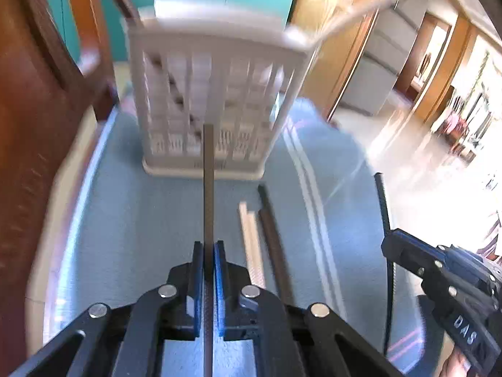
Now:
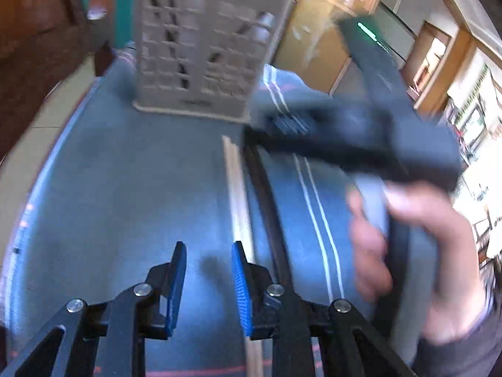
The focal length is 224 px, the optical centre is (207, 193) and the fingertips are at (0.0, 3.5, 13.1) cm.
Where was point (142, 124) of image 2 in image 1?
[155, 192]
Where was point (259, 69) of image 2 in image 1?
[276, 126]
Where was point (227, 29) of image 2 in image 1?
[239, 89]
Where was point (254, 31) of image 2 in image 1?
[270, 87]
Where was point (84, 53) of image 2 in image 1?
[82, 112]
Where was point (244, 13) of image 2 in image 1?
[259, 73]
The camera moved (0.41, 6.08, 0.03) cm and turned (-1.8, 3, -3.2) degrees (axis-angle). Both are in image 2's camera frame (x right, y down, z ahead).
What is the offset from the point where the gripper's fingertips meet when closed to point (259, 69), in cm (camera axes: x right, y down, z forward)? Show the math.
Same point in image 1: (276, 126)
Lens distortion: too large to triangulate
Depth ≈ 19.5 cm
Right of the camera ≈ 5.2 cm
Down from the camera ≈ -12.4 cm
From the fingertips = (right, down, depth) - fingertips = (5.2, -12.4, 19.5) - (0.0, 3.5, 13.1) = (5.2, -15.9, 6.4) cm
Between the fingers? no
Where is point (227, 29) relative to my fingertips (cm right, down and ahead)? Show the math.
Same point in image 1: (239, 89)
Lens distortion: too large to triangulate
Depth ≈ 16.1 cm
Right of the camera ≈ 1.8 cm
Down from the camera ≈ -14.7 cm
From the fingertips = (right, down, depth) - fingertips = (1.8, -14.7, 16.1) - (0.0, 3.5, 13.1) = (1.8, -18.2, 3.0) cm
Between the fingers? no
